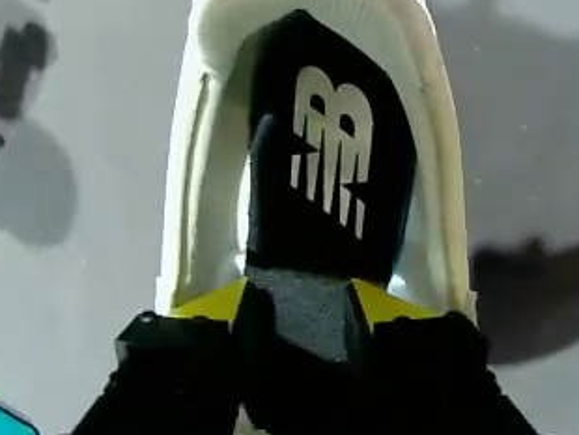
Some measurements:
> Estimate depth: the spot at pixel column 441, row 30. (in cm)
Estimated at 15.8 cm.
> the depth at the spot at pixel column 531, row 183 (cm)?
Approximately 17.3 cm.
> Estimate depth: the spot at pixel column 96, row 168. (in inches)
Maybe 7.6 in.
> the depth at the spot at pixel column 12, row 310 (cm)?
22.9 cm or so.
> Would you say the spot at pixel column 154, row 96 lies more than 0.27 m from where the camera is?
No.
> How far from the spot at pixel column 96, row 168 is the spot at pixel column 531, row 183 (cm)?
Close to 22.6 cm.
